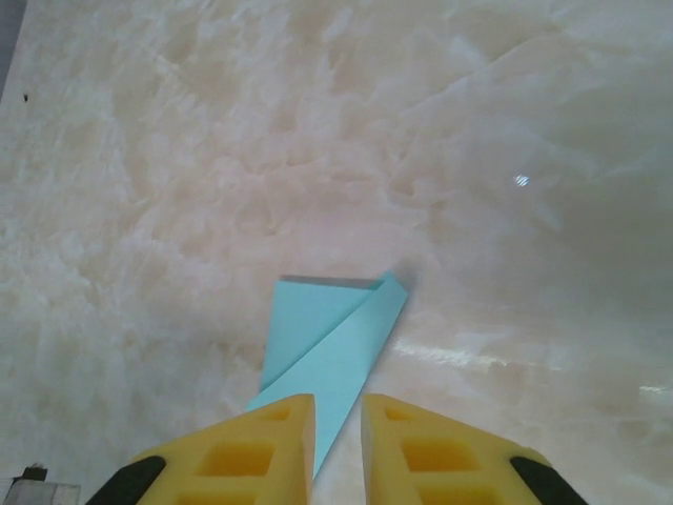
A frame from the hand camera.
<question>how far away is the paper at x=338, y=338 from the camera in this shot
a: 5 inches
b: 8 inches
c: 2 inches
d: 1 inch</question>
<answer>b</answer>
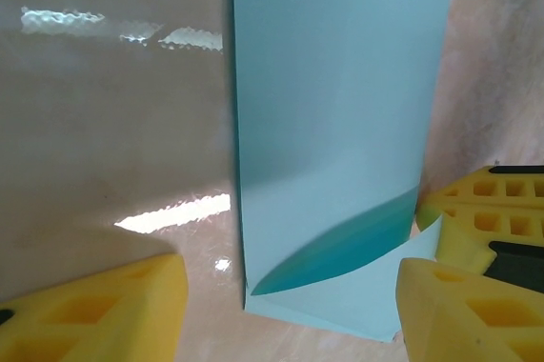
<question>how far away is the folded turquoise paper sheet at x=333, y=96 from the camera in this shot
a: 21 inches
b: 10 inches
c: 5 inches</question>
<answer>c</answer>
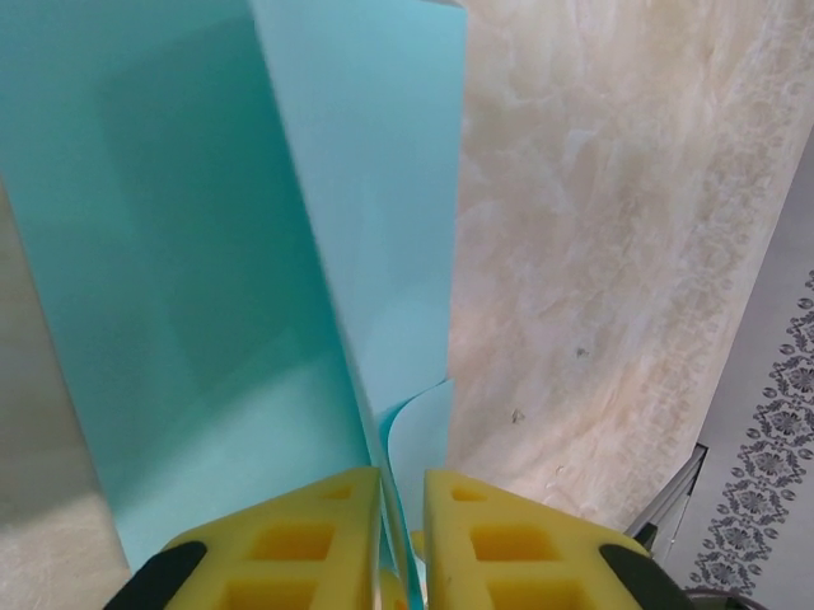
<question>how far away is the turquoise paper at x=192, y=254 from the camera in this shot
a: 6 inches
b: 3 inches
c: 1 inch
d: 2 inches</question>
<answer>b</answer>
